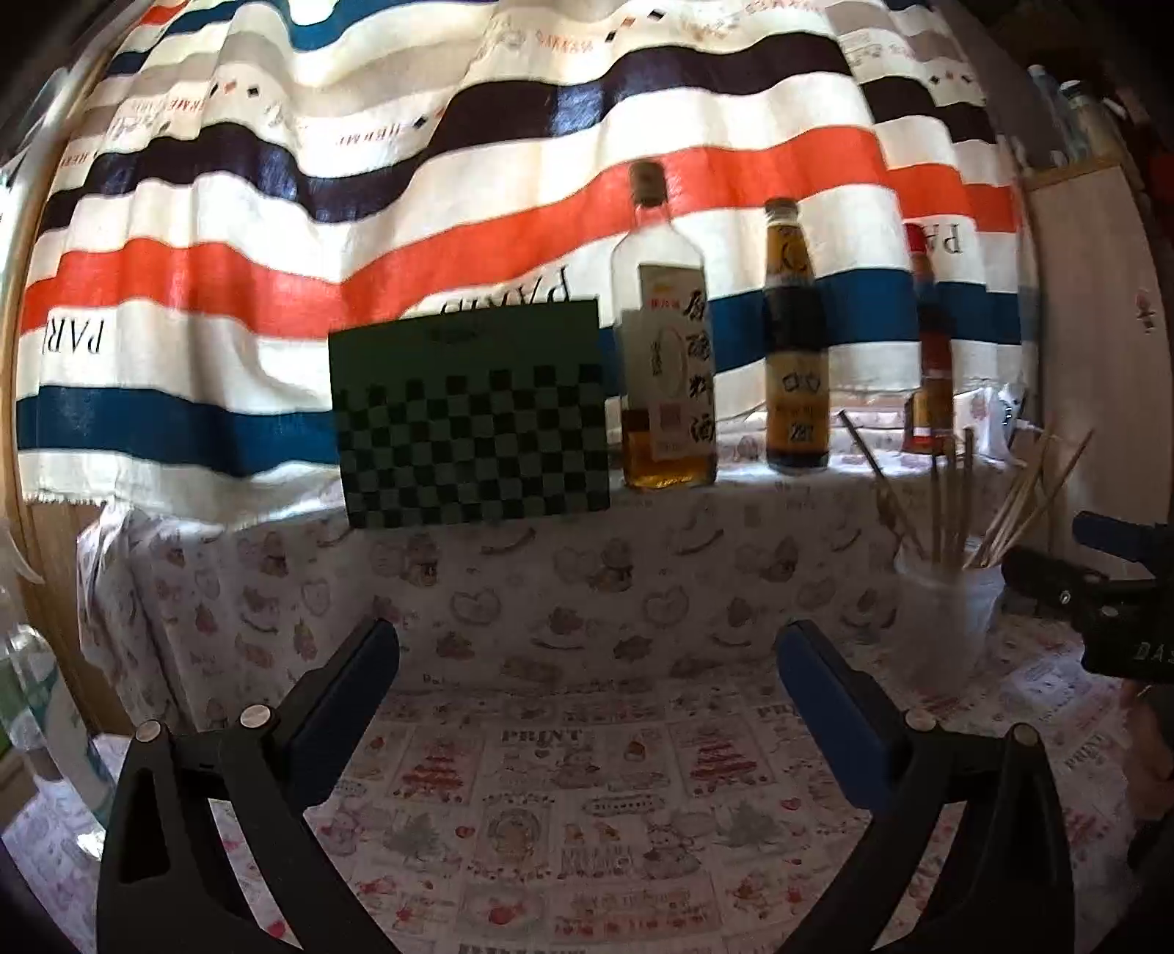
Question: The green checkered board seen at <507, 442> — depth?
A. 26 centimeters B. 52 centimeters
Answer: A. 26 centimeters

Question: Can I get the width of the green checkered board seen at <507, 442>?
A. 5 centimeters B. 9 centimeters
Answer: B. 9 centimeters

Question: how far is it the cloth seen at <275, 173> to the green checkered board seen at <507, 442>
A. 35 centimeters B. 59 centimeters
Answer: A. 35 centimeters

